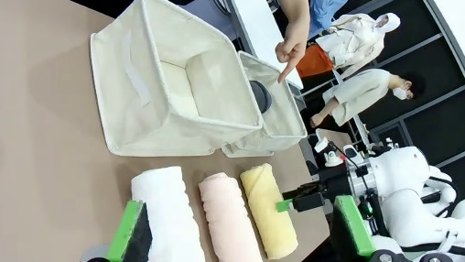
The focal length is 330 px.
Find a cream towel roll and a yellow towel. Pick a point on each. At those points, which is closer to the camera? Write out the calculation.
Cream towel roll: at (233, 238), depth ≈ 54.2 cm
Yellow towel: at (275, 224), depth ≈ 68.8 cm
Depths: 54.2 < 68.8
Closer to the camera: cream towel roll
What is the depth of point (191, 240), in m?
0.42
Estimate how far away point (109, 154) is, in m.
0.46
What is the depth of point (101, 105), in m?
0.48
